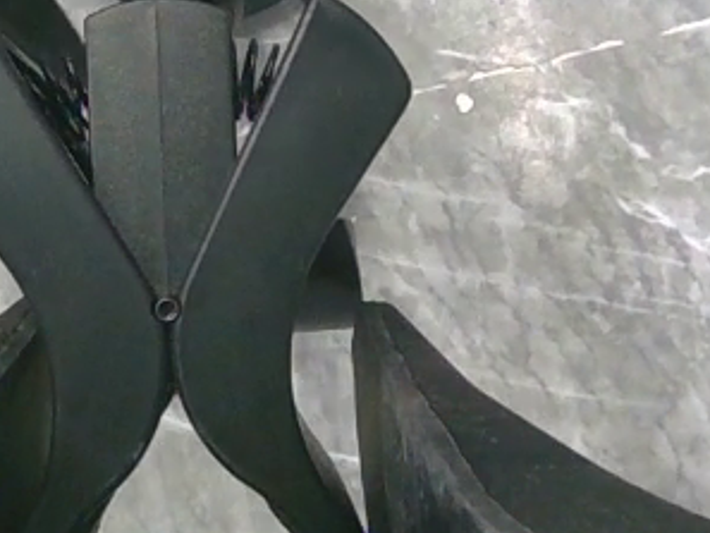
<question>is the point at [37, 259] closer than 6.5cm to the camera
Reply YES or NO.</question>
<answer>NO</answer>
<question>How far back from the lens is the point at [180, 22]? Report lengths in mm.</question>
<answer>about 114mm</answer>
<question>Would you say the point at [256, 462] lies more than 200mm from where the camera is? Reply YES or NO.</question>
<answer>NO</answer>
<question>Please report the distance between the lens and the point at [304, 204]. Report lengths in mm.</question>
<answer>about 113mm</answer>
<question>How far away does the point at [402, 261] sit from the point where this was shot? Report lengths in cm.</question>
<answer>about 39.8cm</answer>
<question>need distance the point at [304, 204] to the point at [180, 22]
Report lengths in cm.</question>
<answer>about 2.5cm</answer>
